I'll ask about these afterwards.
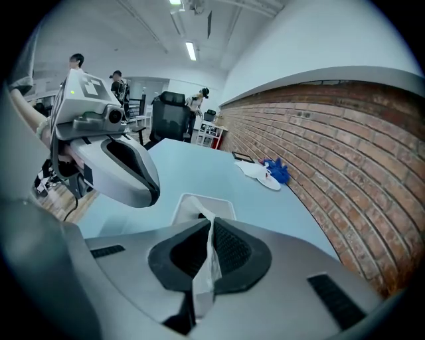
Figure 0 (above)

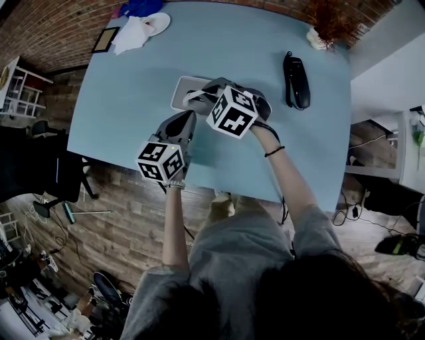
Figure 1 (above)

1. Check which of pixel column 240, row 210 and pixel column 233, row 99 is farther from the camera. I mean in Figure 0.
pixel column 233, row 99
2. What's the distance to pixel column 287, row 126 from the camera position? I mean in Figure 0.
0.597 m
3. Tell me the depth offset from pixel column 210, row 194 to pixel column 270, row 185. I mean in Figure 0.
0.155 m
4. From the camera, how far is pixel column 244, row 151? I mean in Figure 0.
1.227 m
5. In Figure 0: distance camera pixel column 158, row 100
1.077 m
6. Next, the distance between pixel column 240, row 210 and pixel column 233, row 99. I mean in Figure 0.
2.264 m
